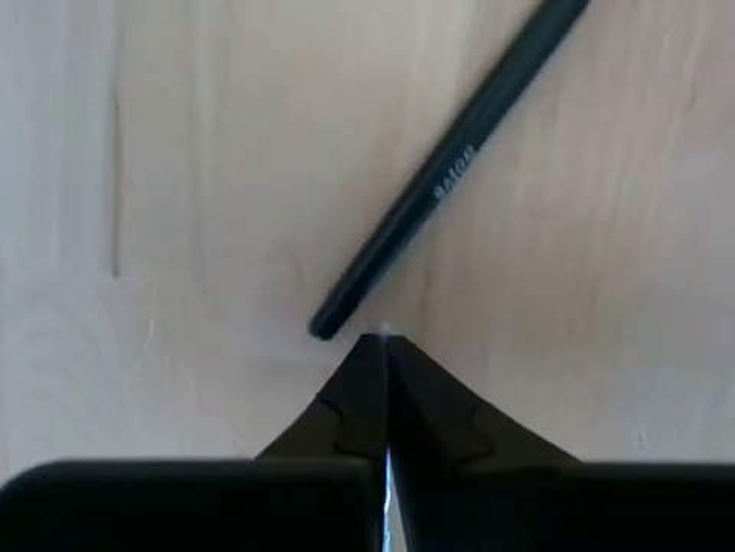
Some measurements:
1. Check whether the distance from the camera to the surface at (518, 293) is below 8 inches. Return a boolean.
true
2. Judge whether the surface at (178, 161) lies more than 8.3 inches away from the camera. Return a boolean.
false
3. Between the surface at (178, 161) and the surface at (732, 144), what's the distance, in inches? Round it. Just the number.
4
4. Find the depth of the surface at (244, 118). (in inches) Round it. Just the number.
4
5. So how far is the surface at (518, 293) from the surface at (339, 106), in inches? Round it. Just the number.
2
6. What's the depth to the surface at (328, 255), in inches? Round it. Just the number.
4
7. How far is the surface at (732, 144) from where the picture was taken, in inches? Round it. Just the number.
4
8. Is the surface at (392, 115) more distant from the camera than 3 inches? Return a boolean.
true
